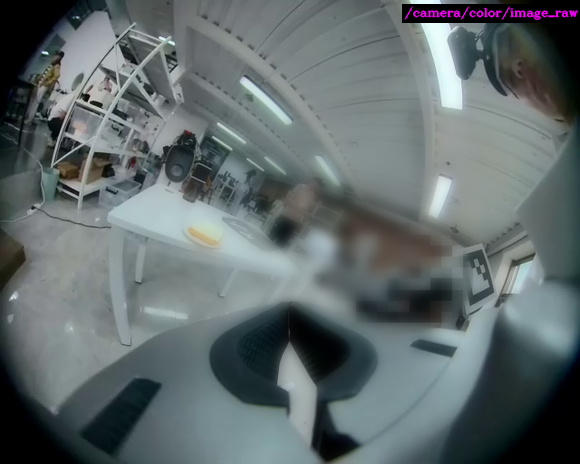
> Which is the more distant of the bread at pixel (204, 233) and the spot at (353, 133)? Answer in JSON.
{"value": "spot at (353, 133)"}
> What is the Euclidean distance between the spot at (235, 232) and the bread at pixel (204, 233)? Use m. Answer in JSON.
{"value_m": 0.29}
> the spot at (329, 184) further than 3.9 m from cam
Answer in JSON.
{"value": true}
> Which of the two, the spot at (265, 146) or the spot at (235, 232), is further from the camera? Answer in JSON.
{"value": "spot at (265, 146)"}
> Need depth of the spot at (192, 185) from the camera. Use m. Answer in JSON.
{"value_m": 0.66}
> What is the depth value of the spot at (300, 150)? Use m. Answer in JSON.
{"value_m": 4.02}
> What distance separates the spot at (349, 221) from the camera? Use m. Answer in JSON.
{"value_m": 4.21}
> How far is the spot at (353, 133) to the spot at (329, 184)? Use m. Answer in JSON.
{"value_m": 2.76}
